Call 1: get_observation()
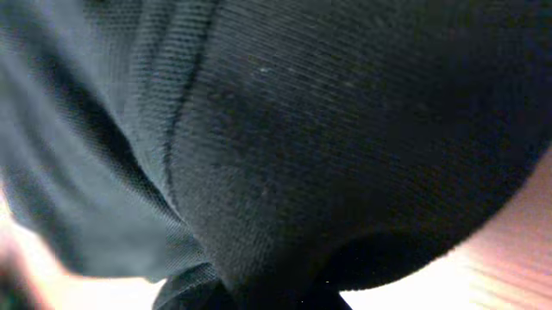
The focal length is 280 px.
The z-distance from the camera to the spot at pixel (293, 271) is 2.9 in.
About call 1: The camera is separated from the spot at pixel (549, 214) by 3.2 in.
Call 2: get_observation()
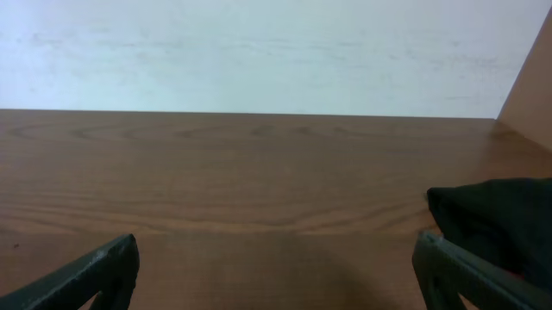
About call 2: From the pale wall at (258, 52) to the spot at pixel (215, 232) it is 14.6 in.
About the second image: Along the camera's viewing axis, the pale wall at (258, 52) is 21.6 in out.
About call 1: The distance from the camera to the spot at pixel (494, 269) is 3.6 in.
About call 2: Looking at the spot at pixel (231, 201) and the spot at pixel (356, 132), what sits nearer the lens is the spot at pixel (231, 201).
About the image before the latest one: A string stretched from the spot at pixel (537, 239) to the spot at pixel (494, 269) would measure 0.6 in.
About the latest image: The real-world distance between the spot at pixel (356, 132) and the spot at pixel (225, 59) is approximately 11.7 in.
